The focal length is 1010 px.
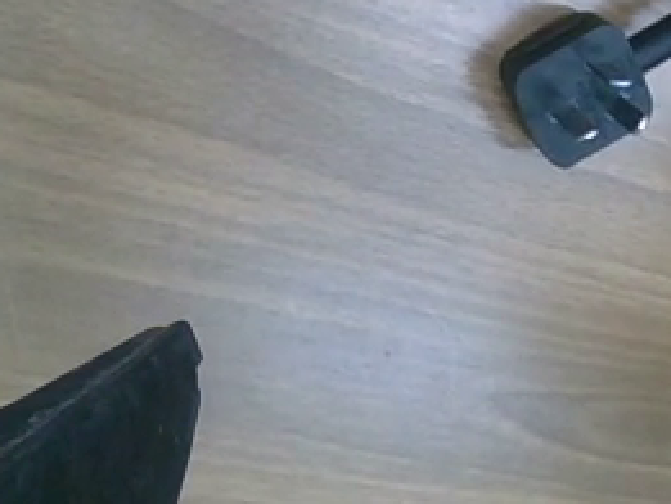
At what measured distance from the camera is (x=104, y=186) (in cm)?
26.2

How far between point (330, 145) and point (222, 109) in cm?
3.1

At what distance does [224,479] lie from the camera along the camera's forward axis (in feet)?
0.98

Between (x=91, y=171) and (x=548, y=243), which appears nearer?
(x=91, y=171)

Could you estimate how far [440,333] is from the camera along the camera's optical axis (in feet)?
1.00

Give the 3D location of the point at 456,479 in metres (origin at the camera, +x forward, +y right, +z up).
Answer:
(0.324, 0.039, -0.073)

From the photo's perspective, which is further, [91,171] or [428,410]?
[428,410]

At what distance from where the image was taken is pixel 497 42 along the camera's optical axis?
27.9 cm

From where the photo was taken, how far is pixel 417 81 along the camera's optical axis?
276 mm

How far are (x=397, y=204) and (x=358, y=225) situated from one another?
12mm

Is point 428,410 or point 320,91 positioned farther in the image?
point 428,410

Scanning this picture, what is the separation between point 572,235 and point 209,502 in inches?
5.27

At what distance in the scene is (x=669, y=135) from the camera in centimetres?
30.6

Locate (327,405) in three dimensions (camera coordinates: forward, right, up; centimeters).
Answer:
(30.1, -0.2, -4.5)

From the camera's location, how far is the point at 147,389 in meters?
0.14

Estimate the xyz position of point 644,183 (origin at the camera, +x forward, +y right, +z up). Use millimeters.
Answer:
(308, 98, 22)

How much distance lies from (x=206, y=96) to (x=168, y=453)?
0.14m

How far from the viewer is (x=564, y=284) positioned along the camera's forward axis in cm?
31.2

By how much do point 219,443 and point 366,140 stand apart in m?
0.10

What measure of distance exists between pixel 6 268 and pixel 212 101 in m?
0.07

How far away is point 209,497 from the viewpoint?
0.982 ft
